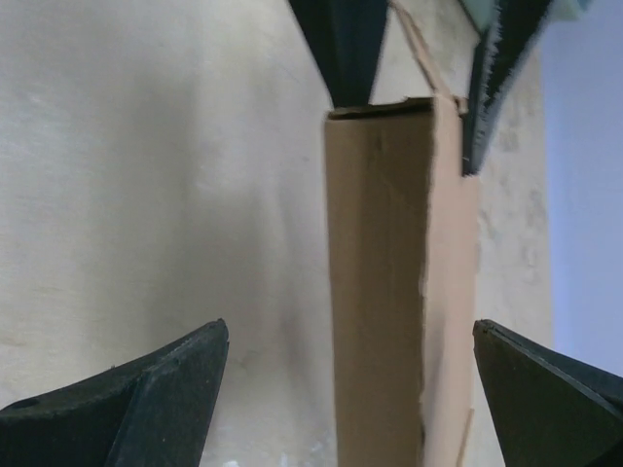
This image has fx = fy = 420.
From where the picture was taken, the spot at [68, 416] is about 7 centimetres away.
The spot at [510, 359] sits 11 centimetres from the camera.
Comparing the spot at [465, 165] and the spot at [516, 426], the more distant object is the spot at [465, 165].
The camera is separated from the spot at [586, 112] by 57 centimetres.
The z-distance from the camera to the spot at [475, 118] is 15 centimetres.
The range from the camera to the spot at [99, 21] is 25 centimetres.
